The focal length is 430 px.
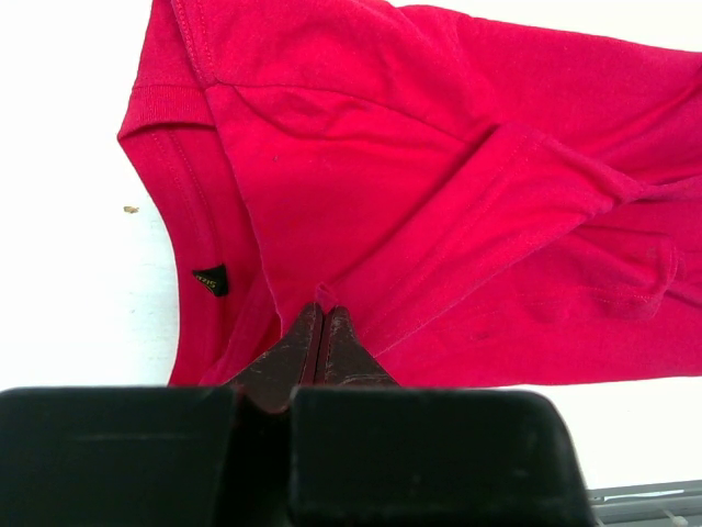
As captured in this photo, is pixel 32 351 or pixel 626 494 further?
pixel 626 494

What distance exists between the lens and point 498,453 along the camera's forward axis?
3.1cm

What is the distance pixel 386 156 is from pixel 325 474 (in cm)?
19.3

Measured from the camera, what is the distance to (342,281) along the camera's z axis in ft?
0.684

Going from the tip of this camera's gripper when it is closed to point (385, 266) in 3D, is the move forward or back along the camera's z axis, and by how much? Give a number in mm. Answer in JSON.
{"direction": "forward", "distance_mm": 58}

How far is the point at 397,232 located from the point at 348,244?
2.5 centimetres

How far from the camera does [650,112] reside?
221 millimetres

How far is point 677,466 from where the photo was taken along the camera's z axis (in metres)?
0.327

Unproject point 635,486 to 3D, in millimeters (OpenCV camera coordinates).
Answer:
(226, 169, 328)

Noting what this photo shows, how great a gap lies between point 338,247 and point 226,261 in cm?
5.9

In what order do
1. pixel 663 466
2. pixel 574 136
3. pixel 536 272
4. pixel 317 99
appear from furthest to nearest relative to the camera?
pixel 663 466
pixel 536 272
pixel 574 136
pixel 317 99

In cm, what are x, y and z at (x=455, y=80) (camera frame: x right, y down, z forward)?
(5.2, -8.7, 19.9)

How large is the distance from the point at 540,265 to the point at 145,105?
0.216 metres

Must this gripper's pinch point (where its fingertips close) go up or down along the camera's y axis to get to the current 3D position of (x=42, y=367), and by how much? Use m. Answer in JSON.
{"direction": "down", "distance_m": 0.037}

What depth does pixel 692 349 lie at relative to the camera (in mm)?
280

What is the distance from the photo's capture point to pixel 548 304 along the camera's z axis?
24.9 cm

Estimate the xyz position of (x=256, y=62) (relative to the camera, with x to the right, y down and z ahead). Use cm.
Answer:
(-3.8, -9.1, 18.9)

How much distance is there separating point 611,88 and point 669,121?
37mm

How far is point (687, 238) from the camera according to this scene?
249 mm

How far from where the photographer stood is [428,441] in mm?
32

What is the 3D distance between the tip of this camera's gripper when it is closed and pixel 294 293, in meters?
0.064

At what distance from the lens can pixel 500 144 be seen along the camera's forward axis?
0.685 feet

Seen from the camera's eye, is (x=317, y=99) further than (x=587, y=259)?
No

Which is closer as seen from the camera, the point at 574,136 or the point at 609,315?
the point at 574,136

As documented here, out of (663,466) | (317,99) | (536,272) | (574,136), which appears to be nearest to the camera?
(317,99)

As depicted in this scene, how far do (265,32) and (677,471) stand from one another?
0.415m

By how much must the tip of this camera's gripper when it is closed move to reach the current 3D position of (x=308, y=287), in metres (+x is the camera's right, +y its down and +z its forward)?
(-0.011, -0.007, 0.061)
